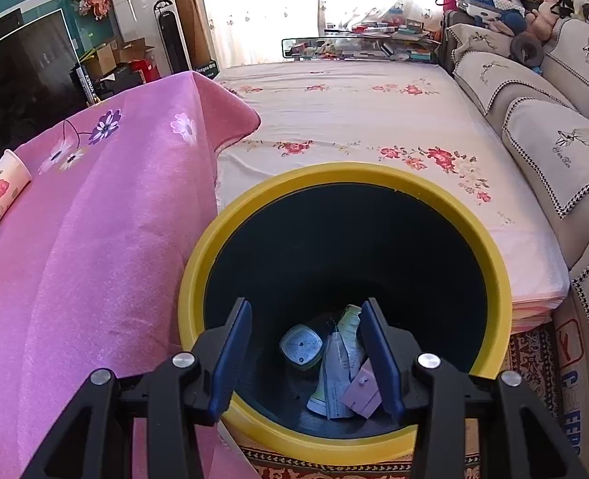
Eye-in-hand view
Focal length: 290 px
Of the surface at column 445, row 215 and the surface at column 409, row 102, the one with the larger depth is the surface at column 409, row 102.
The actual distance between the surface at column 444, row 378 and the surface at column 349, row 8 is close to 2.794 m.
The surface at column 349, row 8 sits 1.888 m from the camera.
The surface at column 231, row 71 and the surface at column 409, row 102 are 1.502 m apart.
